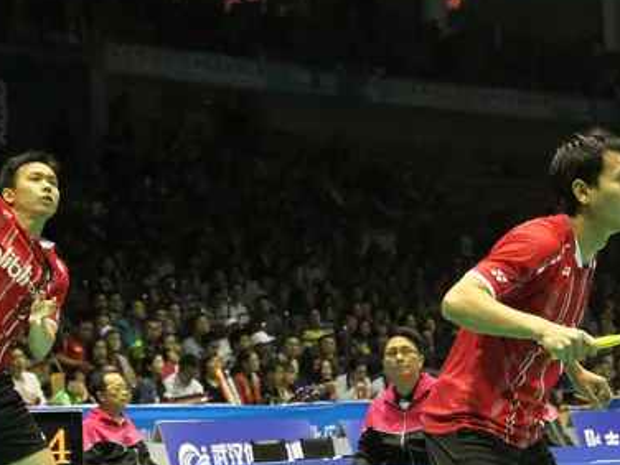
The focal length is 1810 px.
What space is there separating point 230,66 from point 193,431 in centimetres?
1523

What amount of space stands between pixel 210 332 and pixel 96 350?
2915 millimetres

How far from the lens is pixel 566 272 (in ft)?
16.9

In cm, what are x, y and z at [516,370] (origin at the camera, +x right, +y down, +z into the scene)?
(59, 39, 519)

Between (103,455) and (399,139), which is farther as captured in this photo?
(399,139)

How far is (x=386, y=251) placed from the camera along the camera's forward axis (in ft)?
85.0

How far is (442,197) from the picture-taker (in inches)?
1149

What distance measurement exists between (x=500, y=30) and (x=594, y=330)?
1075 centimetres

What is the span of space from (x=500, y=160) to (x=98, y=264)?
44.7ft

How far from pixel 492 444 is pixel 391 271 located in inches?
809

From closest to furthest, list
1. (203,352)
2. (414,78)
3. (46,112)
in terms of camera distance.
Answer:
(203,352) → (46,112) → (414,78)

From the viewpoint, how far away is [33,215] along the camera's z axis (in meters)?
6.63

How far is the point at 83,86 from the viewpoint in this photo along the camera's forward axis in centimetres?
2547

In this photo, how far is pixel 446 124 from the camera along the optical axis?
108 feet

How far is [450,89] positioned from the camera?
3038cm

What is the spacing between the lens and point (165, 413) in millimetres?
14394

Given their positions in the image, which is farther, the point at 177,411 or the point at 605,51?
the point at 605,51

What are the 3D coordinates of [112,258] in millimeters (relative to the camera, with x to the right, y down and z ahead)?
(-2268, 294, 20843)

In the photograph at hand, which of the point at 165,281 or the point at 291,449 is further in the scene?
the point at 165,281

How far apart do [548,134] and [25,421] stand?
1114 inches

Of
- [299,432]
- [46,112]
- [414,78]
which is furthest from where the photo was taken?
[414,78]

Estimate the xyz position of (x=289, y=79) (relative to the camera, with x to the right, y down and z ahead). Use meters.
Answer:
(-0.32, -2.33, 27.68)

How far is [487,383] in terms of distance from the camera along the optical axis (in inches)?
204
